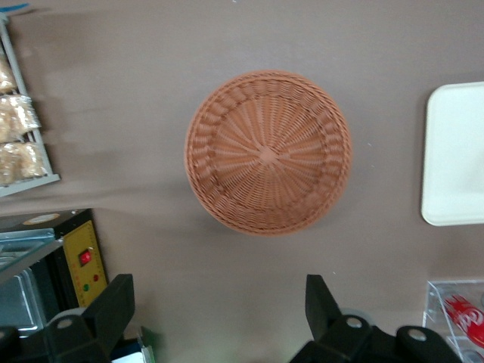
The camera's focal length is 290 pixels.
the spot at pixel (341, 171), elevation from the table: 55 mm
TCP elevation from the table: 427 mm
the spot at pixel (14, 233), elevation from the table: 117 mm
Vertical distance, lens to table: 573 mm
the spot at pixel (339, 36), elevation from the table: 0 mm
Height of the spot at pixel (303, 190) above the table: 16 mm
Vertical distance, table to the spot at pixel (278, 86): 37 mm
